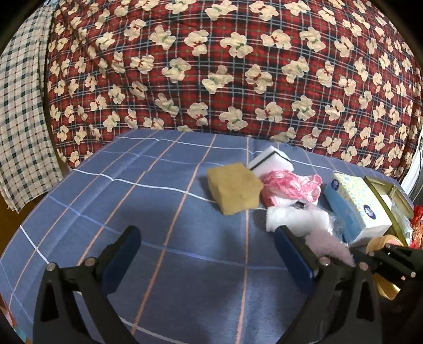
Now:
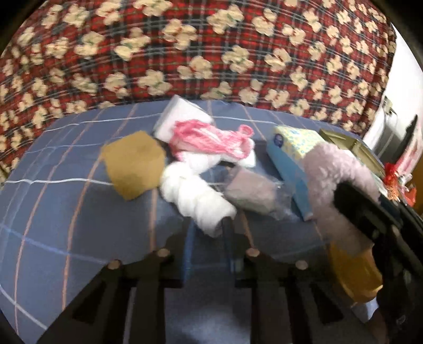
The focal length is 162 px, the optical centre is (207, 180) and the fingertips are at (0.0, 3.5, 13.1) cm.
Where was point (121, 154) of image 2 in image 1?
[229, 179]
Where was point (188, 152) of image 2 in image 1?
[278, 196]
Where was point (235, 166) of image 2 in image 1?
[305, 205]
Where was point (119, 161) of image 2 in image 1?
[228, 184]
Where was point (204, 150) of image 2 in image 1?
[290, 197]
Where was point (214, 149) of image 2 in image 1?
[297, 196]
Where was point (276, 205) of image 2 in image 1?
[333, 234]
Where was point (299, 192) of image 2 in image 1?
[347, 225]
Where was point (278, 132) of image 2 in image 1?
[335, 178]
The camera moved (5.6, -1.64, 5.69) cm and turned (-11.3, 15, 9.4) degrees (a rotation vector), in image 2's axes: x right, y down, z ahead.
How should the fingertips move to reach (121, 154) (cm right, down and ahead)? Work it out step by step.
Same point in image 1: (229, 179)
Lens distortion: too large to triangulate
Depth by eye: about 14.4 cm
Right of the camera: about -8.5 cm
Down from the camera: about -2.7 cm
Offset = (right, down, depth) - fingertips = (-8.5, -2.7, 14.4) - (0.0, 3.5, 13.1) = (-8.5, -6.2, 1.3) cm
Would closing now pinch that exact spot? no
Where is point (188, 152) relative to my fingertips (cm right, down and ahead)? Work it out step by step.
Same point in image 1: (278, 196)
Lens distortion: too large to triangulate
Depth by eye: about 16.5 cm
Right of the camera: about -1.9 cm
Down from the camera: about -3.0 cm
Offset = (right, down, depth) - fingertips = (-1.9, -3.0, 16.5) - (0.0, 3.5, 13.1) = (-1.9, -6.5, 3.4) cm
Would closing now pinch that exact spot? no
